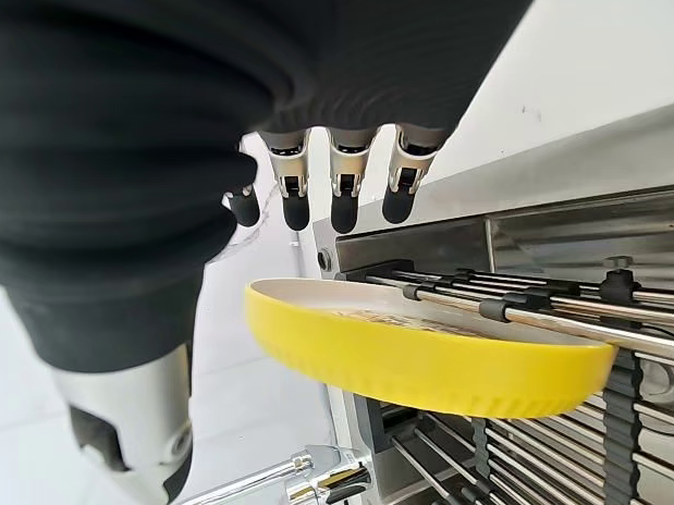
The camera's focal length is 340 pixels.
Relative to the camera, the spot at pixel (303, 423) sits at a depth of 50.4 centimeters.
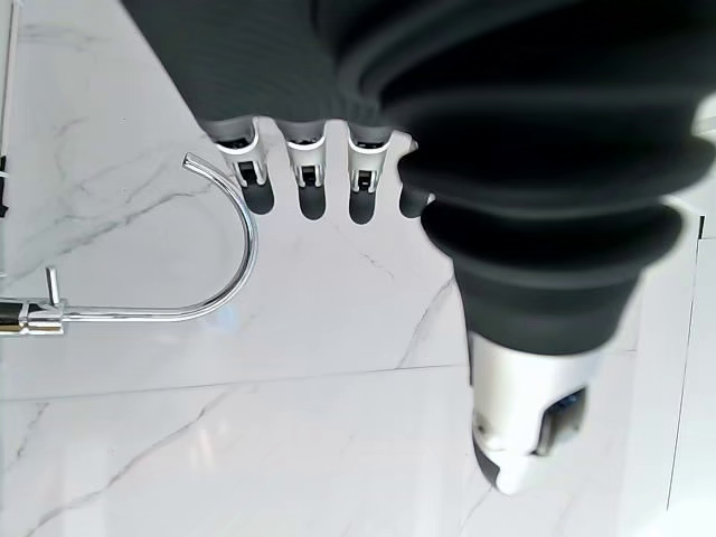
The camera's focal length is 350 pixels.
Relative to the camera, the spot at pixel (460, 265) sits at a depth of 6.9 centimeters.
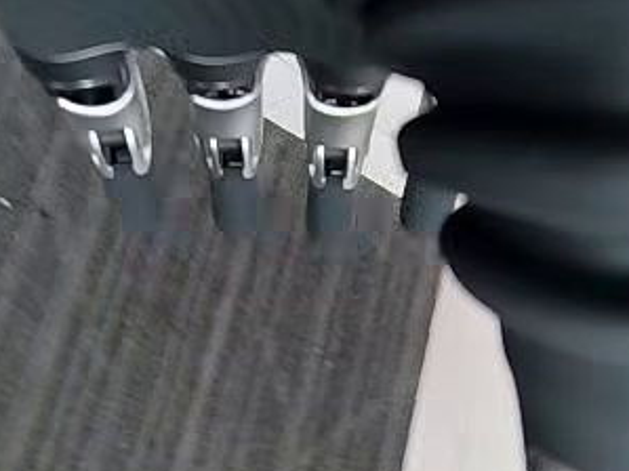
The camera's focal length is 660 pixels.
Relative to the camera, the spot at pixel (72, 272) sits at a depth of 62.9 centimeters.
